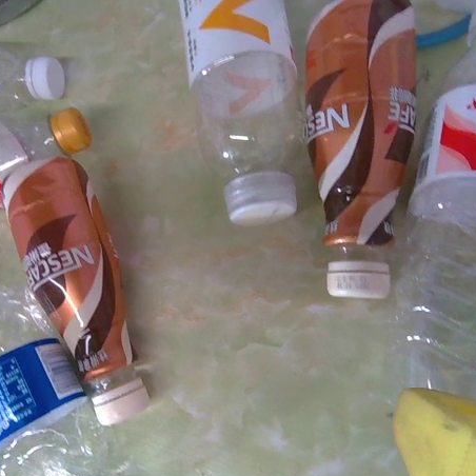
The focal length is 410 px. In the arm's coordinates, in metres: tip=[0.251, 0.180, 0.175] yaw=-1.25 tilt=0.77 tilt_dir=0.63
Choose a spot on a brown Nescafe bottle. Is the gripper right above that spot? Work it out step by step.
Brown Nescafe bottle: pixel (361, 46)
Spot straight below the gripper: (265, 390)
Error right in the image ≈ 0.070 m
Error up in the image ≈ 0.173 m
Image right, in the arm's axes = (cos(yaw), sin(yaw)) = (cos(-1.25), sin(-1.25)) = (0.315, -0.949)
Image up, in the arm's axes = (-sin(yaw), cos(yaw)) = (0.949, 0.315)
Move = error right × image right + error up × image up = 0.070 × (0.315, -0.949) + 0.173 × (0.949, 0.315) = (0.186, -0.012) m
Goal = tip + move = (0.251, 0.180) + (0.186, -0.012) = (0.437, 0.168) m
Distance to move = √(0.186² + (-0.012)²) = 0.186 m
Lined up (within 0.02 m)? 0.186 ≥ 0.02, so no
